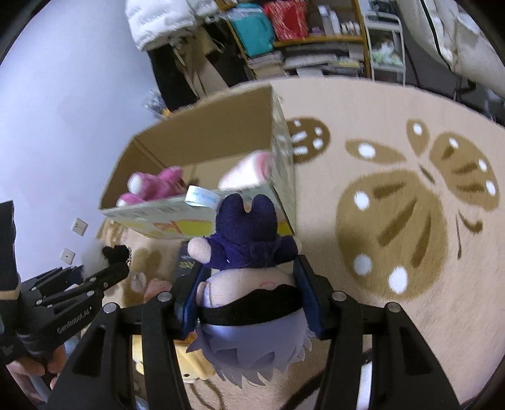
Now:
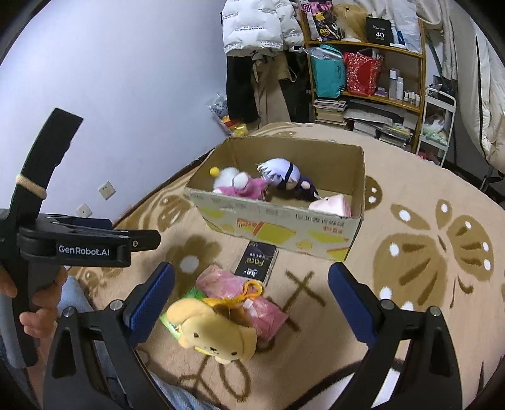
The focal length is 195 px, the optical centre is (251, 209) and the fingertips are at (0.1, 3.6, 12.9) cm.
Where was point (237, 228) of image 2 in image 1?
[163, 232]
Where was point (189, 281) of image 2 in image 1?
[142, 300]
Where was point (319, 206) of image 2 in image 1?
[229, 178]
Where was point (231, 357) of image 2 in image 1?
[187, 378]
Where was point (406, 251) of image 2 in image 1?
[380, 197]
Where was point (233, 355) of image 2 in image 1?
[186, 376]
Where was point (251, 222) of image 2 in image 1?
[165, 223]
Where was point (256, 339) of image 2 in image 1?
[205, 358]
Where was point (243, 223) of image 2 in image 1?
[162, 226]
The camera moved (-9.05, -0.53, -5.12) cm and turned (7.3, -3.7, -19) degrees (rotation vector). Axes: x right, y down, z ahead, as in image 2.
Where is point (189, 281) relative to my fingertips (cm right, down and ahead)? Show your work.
Match in image 1: (142, 300)
Lens distortion: too large to triangulate
Depth ≈ 27.8 cm
Right of the camera ≈ -9.7 cm
Down from the camera ≈ 11.2 cm
Offset = (right, down, depth) - fingertips = (-9.7, 11.2, 27.8) - (0.1, 3.6, 12.9) = (-9.8, 7.6, 14.9) cm
Between the fingers? no
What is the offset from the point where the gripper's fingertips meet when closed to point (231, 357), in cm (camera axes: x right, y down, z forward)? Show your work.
Match in image 1: (187, 378)
Lens distortion: too large to triangulate
Depth ≈ 17.8 cm
Right of the camera ≈ -2.4 cm
Down from the camera ≈ 17.2 cm
Offset = (right, down, depth) - fingertips = (-2.4, 17.2, 17.8) - (0.1, 3.6, 12.9) = (-2.5, 13.6, 4.9) cm
Between the fingers? no
